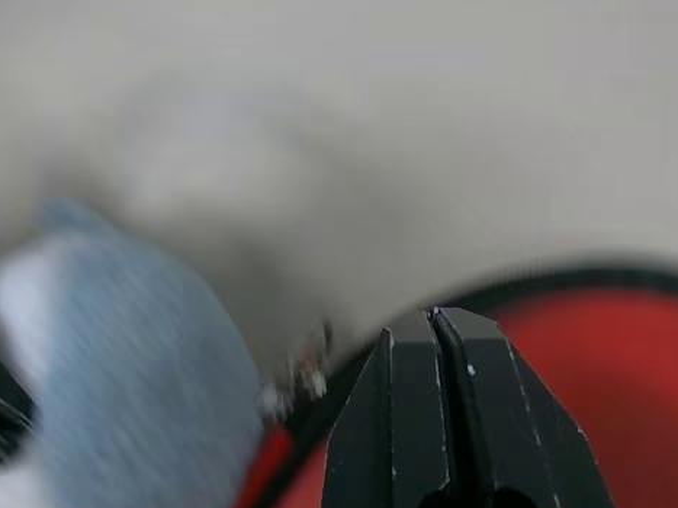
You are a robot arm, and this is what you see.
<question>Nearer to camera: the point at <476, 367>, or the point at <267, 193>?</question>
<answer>the point at <476, 367></answer>
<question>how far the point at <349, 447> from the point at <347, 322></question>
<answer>11.3 cm</answer>
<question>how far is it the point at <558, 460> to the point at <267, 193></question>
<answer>17.2 cm</answer>
